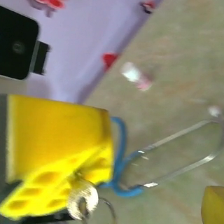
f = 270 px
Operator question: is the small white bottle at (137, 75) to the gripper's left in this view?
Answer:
no
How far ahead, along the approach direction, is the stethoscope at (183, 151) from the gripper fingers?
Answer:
~0.22 m
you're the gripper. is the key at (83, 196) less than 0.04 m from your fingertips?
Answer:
yes
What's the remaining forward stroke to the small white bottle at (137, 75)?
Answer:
~0.37 m
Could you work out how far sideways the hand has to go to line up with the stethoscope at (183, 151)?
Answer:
right: 0.11 m
